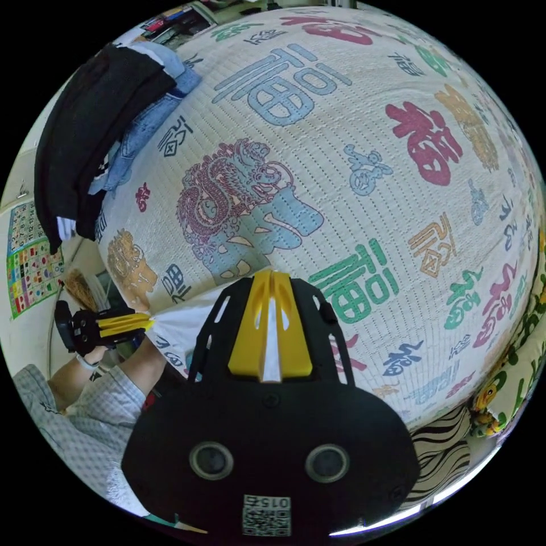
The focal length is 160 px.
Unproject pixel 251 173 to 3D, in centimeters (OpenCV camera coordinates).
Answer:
(-2.2, -10.3, 14.1)

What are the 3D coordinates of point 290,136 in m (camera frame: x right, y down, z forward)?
(0.018, -0.137, 0.122)

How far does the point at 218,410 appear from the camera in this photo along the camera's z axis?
4.0cm

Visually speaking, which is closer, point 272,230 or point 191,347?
point 272,230

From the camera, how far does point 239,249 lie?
0.556ft

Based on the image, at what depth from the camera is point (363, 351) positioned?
175 millimetres

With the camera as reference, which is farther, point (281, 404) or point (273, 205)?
point (273, 205)

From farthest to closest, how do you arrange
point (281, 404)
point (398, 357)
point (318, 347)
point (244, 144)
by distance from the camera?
point (398, 357)
point (244, 144)
point (318, 347)
point (281, 404)

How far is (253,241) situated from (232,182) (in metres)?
0.066

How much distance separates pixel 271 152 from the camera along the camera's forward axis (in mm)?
131

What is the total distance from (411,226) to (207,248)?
227 mm

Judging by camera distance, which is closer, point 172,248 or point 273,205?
point 273,205

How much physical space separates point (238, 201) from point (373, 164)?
0.141 m

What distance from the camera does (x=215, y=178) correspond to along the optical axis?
0.489 feet

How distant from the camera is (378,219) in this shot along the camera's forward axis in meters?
0.129

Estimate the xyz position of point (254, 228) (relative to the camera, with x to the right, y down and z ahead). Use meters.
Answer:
(-0.018, -0.048, 0.159)

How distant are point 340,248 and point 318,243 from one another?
0.89 inches

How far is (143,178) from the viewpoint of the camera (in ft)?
0.546

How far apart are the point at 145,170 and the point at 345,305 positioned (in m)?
0.329

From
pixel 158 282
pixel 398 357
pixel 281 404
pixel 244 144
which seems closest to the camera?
pixel 281 404

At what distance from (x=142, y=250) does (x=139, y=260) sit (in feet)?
0.075

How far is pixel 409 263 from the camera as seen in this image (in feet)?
0.434

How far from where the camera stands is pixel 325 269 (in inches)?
6.16
